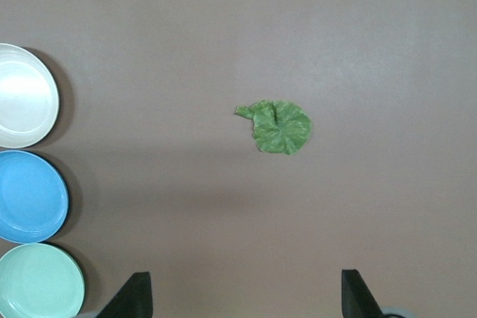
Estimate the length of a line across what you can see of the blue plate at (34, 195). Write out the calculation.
Actual size ≈ 18.4 cm
Edges: (34, 154), (34, 242)
Apparent size = 242 − 154 = 88 px
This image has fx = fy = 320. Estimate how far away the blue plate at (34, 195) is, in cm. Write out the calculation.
Depth = focal length × actual size / apparent size = 320 × 18.4 / 88 = 66.9 cm
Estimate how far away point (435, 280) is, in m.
0.670
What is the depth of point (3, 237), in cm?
66.6
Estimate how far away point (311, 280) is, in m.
0.679
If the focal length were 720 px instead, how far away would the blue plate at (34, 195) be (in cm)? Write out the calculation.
Depth = focal length × actual size / apparent size = 720 × 18.4 / 88 = 150.5 cm
